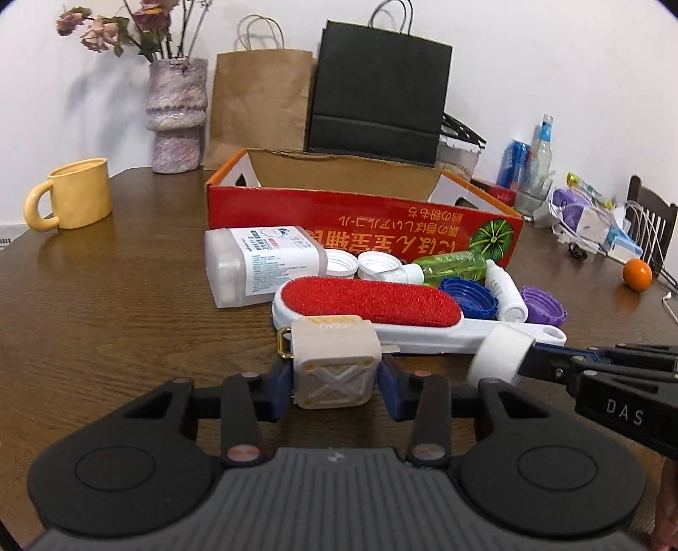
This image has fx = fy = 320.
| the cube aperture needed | 4.0 centimetres |
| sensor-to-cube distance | 13.9 centimetres |
